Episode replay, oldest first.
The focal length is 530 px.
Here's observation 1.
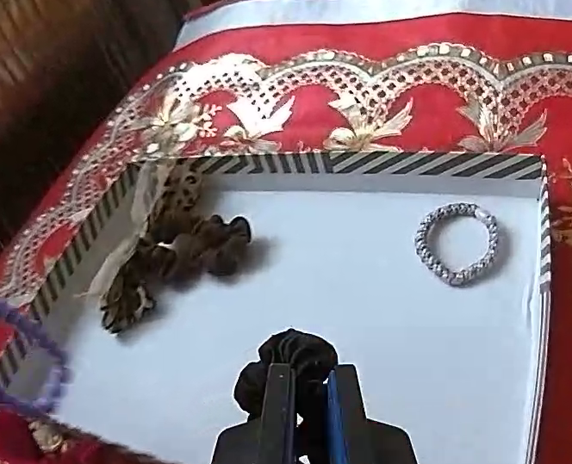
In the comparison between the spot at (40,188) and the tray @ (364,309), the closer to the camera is the tray @ (364,309).
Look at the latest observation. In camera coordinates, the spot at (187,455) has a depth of 10.9in.
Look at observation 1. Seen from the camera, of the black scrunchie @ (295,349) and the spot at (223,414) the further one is the spot at (223,414).
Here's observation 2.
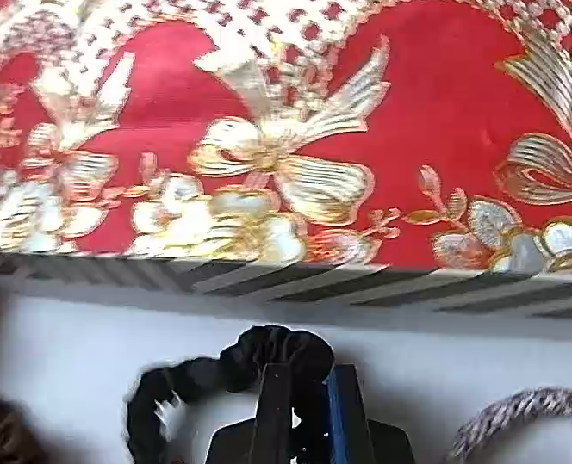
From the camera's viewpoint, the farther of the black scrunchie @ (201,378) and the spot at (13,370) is the spot at (13,370).
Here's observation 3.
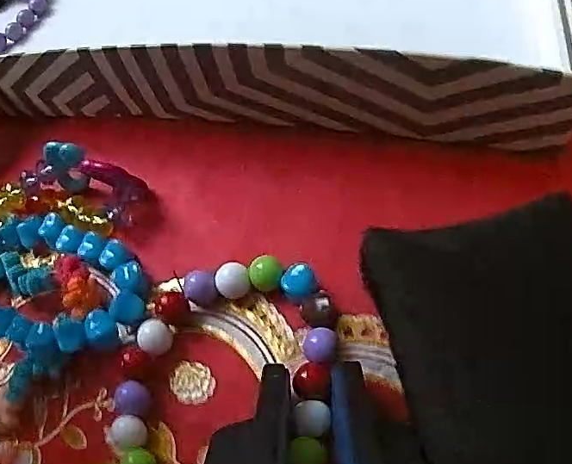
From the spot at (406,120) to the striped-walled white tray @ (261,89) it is 1.7in.
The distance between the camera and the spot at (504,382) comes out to 3.8in.
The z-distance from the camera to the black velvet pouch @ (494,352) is 3.9in.
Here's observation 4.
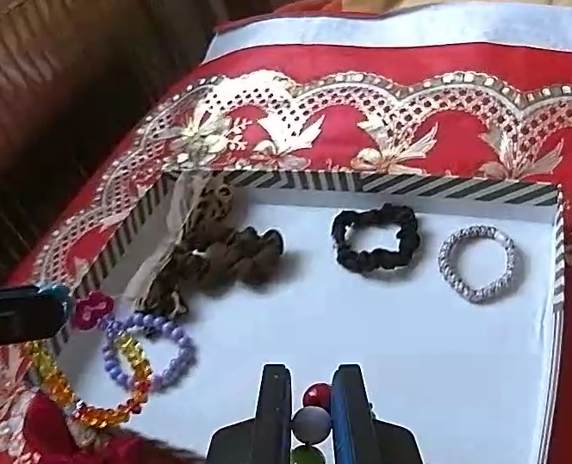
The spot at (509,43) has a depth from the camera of 16.9in.
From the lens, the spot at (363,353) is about 12.5in away.
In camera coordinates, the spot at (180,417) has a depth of 12.6in.
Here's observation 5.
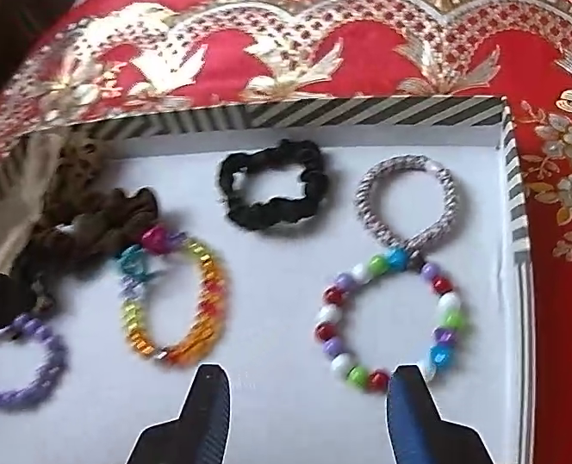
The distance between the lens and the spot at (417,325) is 9.1in.
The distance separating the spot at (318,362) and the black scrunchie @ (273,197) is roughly 4.1in.
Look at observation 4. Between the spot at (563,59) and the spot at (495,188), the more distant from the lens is the spot at (563,59).
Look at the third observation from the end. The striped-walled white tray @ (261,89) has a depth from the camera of 5.9in.
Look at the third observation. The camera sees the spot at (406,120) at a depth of 5.8in.
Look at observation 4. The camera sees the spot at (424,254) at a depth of 14.1in.
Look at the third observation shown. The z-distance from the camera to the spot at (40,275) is 5.8in.
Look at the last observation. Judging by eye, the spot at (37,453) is 9.3in from the camera.
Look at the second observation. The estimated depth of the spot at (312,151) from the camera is 6.9in.
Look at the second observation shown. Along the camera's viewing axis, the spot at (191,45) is 7.8in out.
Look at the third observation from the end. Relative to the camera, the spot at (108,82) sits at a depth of 6.3in.
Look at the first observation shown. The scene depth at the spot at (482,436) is 9.2in.
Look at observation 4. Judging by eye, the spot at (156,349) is 14.4in from the camera.
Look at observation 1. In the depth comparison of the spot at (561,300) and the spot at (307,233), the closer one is the spot at (561,300).
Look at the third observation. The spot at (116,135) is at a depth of 7.1in.
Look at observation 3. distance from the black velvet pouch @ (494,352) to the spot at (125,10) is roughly 8.1in
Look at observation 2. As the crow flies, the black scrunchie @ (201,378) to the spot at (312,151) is 3.2in.
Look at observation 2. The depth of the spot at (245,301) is 5.4in.
